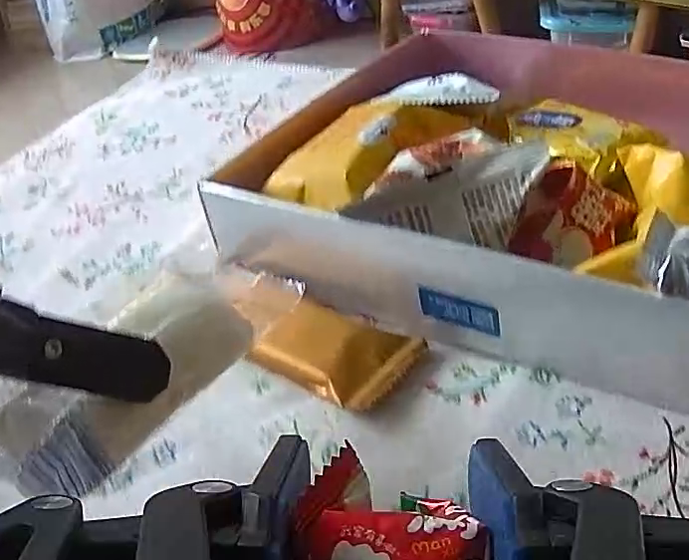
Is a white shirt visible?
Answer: No
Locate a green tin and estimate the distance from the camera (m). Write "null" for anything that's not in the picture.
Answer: null
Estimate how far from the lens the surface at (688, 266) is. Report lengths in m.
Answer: ~0.203 m
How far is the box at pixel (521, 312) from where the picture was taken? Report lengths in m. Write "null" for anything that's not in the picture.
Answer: ~0.242 m
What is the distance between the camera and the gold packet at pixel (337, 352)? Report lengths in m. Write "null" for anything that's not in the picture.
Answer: ~0.270 m
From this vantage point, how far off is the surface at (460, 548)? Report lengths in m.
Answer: ~0.106 m
